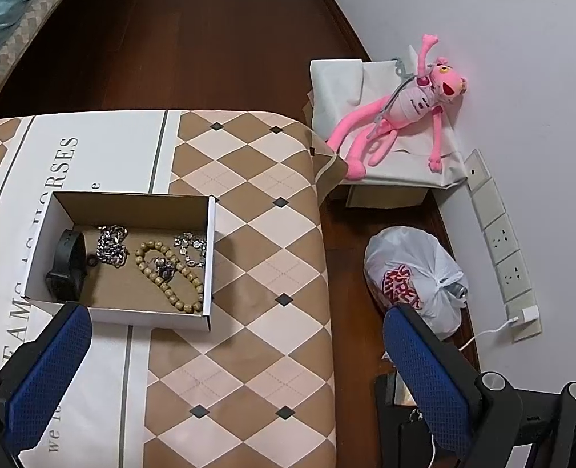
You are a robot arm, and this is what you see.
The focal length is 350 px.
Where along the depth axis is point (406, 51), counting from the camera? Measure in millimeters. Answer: About 905 millimeters
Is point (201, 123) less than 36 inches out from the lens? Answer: Yes
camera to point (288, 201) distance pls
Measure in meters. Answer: About 0.431 meters
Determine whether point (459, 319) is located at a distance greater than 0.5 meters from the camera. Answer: Yes
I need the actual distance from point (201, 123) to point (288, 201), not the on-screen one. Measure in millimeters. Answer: About 172 millimeters
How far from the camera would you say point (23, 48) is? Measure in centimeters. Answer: About 58.5 centimeters
